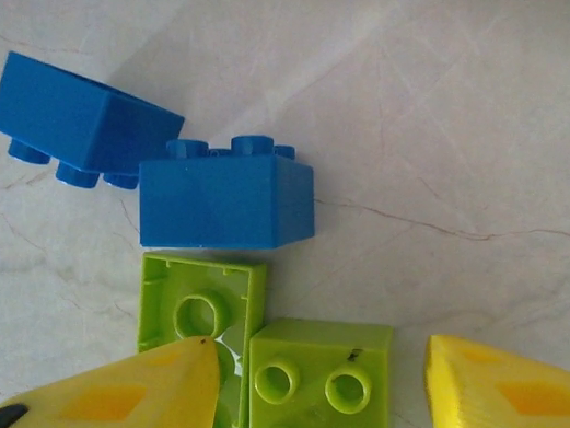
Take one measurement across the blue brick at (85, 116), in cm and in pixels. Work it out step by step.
Real size ≈ 2.4 cm
Edges: (62, 180), (98, 82)
Size in pixels = √((98 - 62)² + (180 - 82)²) = 104 px
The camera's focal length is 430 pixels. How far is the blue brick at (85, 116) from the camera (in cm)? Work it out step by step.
Depth = focal length · real size / size in pixels = 430 · 2.4 / 104 = 9.9 cm
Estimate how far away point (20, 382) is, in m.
0.138
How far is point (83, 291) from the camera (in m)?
0.133
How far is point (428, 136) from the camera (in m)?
0.108
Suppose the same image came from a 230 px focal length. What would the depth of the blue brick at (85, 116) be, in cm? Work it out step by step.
Depth = focal length · real size / size in pixels = 230 · 2.4 / 104 = 5.3 cm
